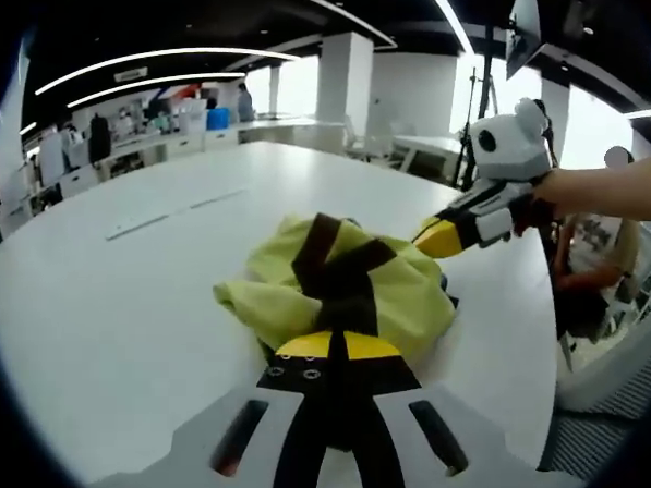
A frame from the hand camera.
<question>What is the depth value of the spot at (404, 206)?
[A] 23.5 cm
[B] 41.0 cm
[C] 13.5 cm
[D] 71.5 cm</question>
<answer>B</answer>
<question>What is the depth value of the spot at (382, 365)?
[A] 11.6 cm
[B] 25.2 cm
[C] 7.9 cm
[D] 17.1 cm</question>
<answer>C</answer>
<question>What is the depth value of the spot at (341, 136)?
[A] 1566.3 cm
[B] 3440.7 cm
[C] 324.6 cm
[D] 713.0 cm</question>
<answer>C</answer>
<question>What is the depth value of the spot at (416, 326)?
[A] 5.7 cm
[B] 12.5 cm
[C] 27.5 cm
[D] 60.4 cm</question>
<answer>B</answer>
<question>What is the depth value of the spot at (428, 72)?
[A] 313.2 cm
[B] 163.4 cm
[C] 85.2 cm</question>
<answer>A</answer>
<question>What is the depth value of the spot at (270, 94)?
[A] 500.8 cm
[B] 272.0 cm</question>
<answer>A</answer>
